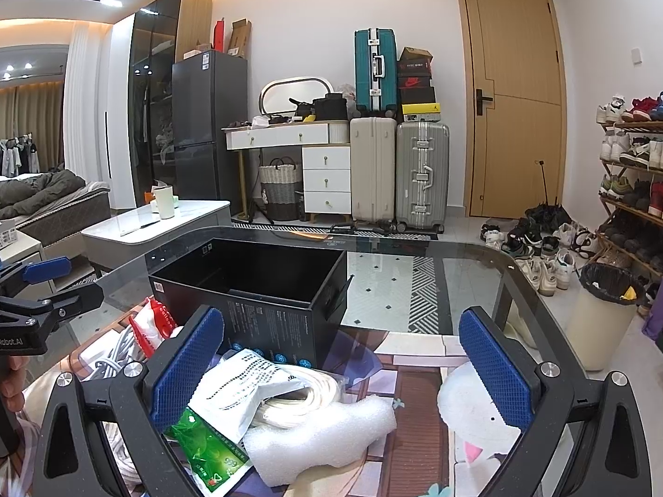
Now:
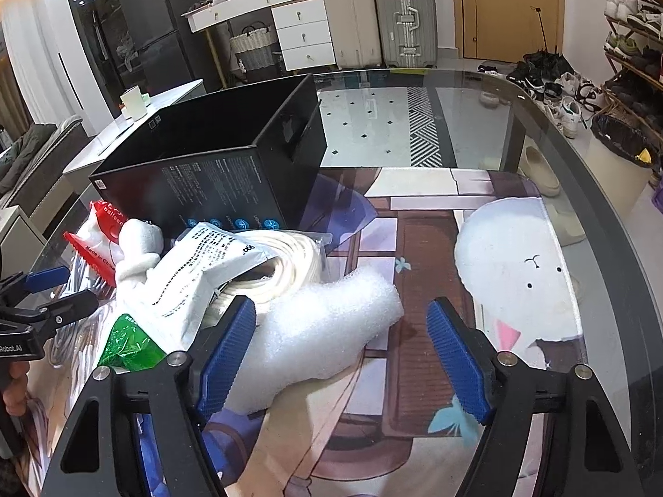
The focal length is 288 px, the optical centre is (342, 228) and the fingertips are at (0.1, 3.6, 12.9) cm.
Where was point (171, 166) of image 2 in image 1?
[237, 303]
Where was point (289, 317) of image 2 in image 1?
[316, 420]
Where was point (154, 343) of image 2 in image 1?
[203, 426]
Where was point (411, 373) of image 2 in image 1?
[399, 472]
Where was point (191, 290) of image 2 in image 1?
[243, 396]
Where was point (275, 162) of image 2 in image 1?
[317, 320]
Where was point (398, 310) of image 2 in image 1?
[394, 424]
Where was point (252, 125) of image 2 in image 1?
[299, 284]
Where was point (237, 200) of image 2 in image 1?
[284, 341]
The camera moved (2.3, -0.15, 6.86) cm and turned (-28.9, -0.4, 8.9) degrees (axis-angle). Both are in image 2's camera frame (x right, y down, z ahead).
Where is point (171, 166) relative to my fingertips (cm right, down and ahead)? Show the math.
Same point in image 1: (237, 303)
Lens distortion: too large to triangulate
Depth by eye: about 14.8 cm
Right of the camera: about -10.3 cm
Down from the camera: about -3.7 cm
From the fingertips = (right, down, depth) - fingertips = (-10.3, -3.7, 14.8) - (0.1, 3.6, 12.9) = (-10.4, -7.3, 1.9) cm
Between the fingers? no
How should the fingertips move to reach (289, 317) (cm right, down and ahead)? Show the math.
Same point in image 1: (316, 420)
Lens distortion: too large to triangulate
Depth by eye: about 11.0 cm
Right of the camera = (x - centre x) * depth / focal length = (289 - 342) * 11.0 / 288 = -2.0 cm
Down from the camera = (y - centre y) * depth / focal length = (317 - 228) * 11.0 / 288 = 3.4 cm
From the fingertips = (right, down, depth) - fingertips = (-2.0, 3.4, 11.0) - (0.1, 3.6, 12.9) = (-2.1, -0.2, -1.9) cm
Between the fingers? maybe
